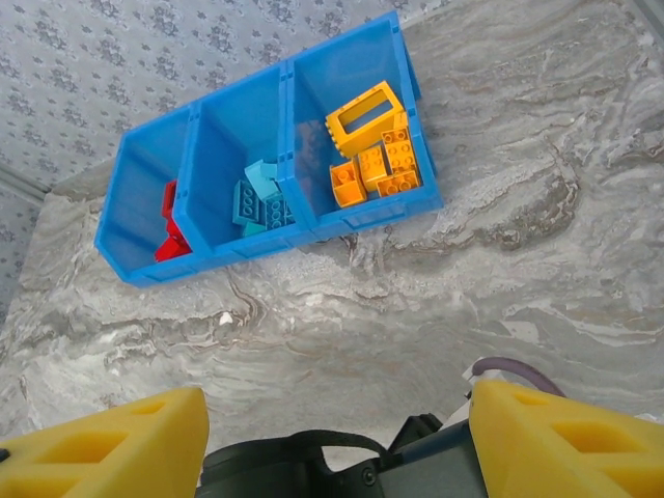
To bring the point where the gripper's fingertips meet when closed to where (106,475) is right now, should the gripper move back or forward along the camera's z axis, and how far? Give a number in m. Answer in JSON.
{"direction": "back", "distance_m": 0.036}

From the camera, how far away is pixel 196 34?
0.657 metres

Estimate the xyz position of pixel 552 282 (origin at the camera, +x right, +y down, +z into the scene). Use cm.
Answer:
(21.4, 3.3, 39.4)

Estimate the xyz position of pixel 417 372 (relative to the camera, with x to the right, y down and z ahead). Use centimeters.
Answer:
(8.6, 12.6, 41.2)

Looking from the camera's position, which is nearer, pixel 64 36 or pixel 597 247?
pixel 597 247

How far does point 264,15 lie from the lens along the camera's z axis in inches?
25.13

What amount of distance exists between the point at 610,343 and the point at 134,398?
570 millimetres

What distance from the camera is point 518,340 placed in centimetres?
38.5

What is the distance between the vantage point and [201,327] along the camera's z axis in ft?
1.826

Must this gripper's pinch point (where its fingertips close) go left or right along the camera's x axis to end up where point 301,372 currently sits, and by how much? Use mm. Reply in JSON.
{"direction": "left", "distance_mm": 38}

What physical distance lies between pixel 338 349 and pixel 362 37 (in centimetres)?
38.3

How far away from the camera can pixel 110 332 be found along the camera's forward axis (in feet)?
2.065

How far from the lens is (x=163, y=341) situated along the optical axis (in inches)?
22.64

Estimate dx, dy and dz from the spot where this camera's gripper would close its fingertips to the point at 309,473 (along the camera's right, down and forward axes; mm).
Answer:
(-12, 66, 88)

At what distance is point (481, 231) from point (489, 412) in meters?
0.389

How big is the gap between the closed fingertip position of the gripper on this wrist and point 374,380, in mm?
353

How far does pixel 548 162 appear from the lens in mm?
446

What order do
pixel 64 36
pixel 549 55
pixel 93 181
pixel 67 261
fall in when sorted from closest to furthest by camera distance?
pixel 549 55 → pixel 64 36 → pixel 67 261 → pixel 93 181

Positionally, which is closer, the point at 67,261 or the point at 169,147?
the point at 169,147

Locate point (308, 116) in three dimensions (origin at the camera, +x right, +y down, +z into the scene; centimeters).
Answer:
(-3.3, -17.4, 53.0)

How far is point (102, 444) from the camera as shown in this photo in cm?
7.1

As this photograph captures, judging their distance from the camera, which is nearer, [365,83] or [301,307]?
[301,307]

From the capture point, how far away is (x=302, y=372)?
46.6 centimetres

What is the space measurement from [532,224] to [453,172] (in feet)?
0.372

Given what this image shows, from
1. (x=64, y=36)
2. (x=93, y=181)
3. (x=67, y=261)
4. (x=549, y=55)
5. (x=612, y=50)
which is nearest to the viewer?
(x=612, y=50)

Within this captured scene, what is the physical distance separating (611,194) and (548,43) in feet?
0.768

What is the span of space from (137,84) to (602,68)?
0.722m
